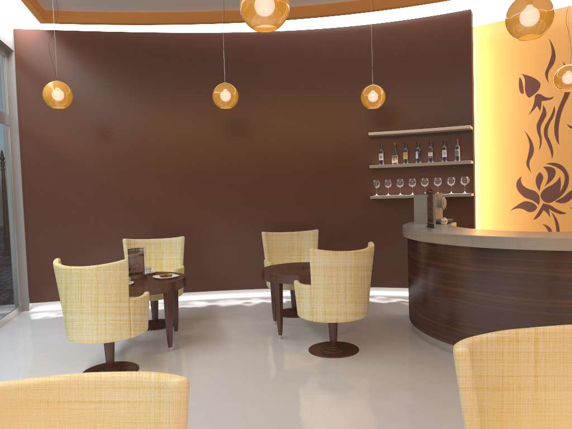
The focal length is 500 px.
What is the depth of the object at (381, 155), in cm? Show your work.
Edge pixels: (380, 143), (381, 164)
Physical size ≈ 29.2 cm
Size in pixels = sqrt((381 - 380)^2 + (164 - 143)^2) = 21 px
Distance from the camera = focal length * physical size / size in pixels = 500 * 29.2 / 21 = 695.2 cm
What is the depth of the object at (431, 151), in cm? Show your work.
Edge pixels: (430, 140), (430, 162)
Physical size ≈ 29.3 cm
Size in pixels = 162 - 140 = 22 px
Distance from the camera = focal length * physical size / size in pixels = 500 * 29.3 / 22 = 665.9 cm
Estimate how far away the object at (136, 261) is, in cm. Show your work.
Edge pixels: (131, 248), (132, 280)
Physical size ≈ 32.6 cm
Size in pixels = sqrt((132 - 131)^2 + (280 - 248)^2) = 32 px
Distance from the camera = focal length * physical size / size in pixels = 500 * 32.6 / 32 = 509.4 cm
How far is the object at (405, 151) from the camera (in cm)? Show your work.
Edge pixels: (405, 142), (405, 164)
Physical size ≈ 29.5 cm
Size in pixels = 164 - 142 = 22 px
Distance from the camera = focal length * physical size / size in pixels = 500 * 29.5 / 22 = 670.5 cm
